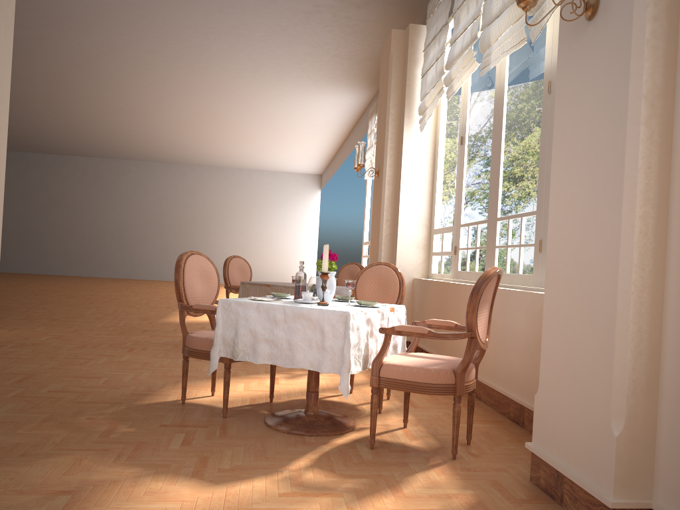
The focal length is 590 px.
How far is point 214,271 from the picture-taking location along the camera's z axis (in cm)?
382

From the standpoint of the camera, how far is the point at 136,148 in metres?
17.5

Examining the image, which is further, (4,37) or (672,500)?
(4,37)

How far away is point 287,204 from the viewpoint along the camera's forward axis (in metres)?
20.5

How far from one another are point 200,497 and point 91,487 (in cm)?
42

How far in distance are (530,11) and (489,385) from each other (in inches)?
93.5

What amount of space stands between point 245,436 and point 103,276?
18.4 m

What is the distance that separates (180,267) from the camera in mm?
3562

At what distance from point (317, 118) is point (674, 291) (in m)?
11.3

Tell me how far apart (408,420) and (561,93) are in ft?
6.53

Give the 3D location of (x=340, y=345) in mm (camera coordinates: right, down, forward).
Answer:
(2, 397, 2802)

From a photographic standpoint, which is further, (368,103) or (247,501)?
(368,103)

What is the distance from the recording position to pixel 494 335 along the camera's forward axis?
3.95 m

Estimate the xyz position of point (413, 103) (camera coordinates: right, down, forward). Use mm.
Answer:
(767, -1655, 6158)

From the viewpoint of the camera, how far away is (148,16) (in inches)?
304

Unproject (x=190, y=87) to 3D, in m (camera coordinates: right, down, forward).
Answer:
(-2.76, -3.22, 10.90)

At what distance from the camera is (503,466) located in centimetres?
275

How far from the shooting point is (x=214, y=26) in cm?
792

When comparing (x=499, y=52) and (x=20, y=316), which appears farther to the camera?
(x=20, y=316)

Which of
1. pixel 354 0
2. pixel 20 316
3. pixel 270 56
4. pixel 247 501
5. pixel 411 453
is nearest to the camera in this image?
pixel 247 501

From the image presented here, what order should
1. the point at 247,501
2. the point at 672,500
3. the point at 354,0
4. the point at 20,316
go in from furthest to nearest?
the point at 20,316
the point at 354,0
the point at 247,501
the point at 672,500

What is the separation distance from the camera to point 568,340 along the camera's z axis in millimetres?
2322

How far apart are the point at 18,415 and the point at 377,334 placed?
1953mm
